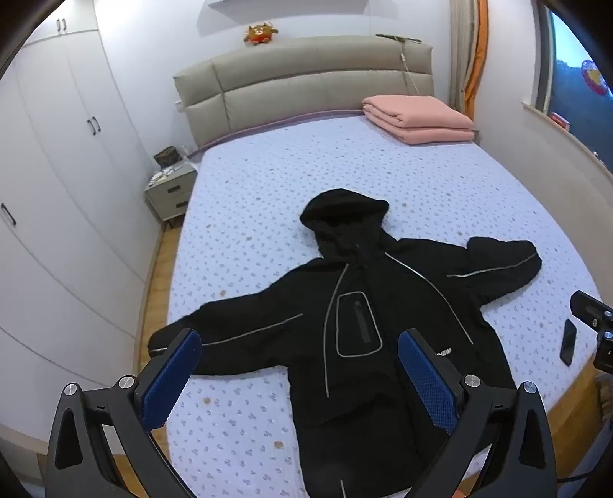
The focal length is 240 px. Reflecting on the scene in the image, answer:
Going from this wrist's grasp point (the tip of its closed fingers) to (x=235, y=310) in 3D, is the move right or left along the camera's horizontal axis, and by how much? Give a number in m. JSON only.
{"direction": "left", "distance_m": 0.187}

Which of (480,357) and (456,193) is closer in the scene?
(480,357)

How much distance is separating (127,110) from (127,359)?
67.65 inches

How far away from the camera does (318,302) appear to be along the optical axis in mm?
644

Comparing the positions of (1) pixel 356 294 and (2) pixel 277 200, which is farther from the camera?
(2) pixel 277 200

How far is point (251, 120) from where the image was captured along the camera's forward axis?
1355mm

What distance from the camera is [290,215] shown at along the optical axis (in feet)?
2.884

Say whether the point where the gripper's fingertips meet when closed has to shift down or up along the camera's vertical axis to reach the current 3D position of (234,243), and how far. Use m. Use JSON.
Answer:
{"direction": "up", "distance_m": 0.099}

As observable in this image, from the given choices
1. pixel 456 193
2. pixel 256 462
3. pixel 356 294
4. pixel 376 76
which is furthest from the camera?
pixel 376 76

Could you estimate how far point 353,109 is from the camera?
4.564 ft

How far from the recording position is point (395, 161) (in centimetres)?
104.8

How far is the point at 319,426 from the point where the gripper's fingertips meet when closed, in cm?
43.9

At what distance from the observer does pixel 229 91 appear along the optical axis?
1213 mm

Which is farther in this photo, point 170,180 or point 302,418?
point 170,180

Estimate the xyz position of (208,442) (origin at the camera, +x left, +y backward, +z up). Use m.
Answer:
(0.237, -0.433, -0.458)

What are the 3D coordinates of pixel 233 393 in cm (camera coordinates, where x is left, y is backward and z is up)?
(17.5, -51.5, -33.6)

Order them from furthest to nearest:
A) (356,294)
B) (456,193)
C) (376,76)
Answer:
(376,76), (456,193), (356,294)

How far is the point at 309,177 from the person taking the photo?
1013 millimetres

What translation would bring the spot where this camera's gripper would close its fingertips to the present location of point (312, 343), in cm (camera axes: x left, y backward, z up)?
(-2.4, -44.1, -17.1)

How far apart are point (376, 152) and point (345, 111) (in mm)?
552

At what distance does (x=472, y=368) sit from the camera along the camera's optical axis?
17.90 inches

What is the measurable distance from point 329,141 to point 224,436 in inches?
55.24

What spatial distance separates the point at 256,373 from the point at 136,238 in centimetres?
133.0

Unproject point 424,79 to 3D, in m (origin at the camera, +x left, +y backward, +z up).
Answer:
(-0.956, -1.255, 1.420)

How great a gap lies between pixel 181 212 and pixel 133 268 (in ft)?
1.876

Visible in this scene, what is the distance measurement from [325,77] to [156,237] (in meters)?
1.667

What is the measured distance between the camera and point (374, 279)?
0.662 meters
